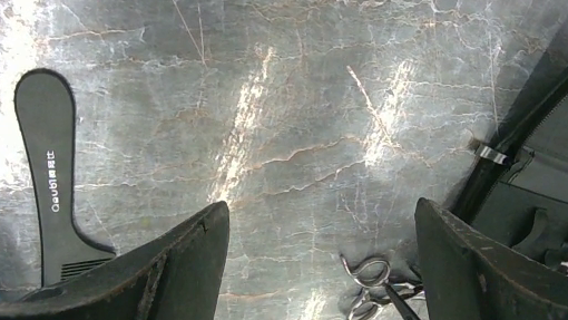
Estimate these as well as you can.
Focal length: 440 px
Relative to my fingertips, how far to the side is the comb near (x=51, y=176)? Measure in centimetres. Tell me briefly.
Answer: Looks like 12.1cm to the left.
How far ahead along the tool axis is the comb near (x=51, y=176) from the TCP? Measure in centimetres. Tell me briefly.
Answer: Roughly 3.5cm ahead of the tips.
